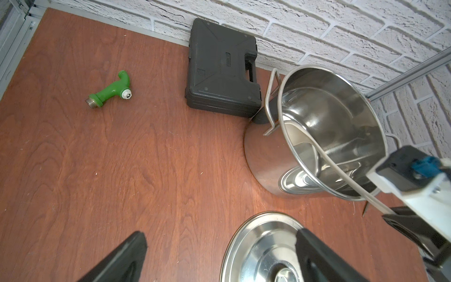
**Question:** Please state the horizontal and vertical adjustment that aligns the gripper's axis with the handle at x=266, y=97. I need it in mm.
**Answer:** right: 74mm / up: 36mm

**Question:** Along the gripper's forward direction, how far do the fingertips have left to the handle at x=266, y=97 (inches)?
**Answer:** about 8.0in

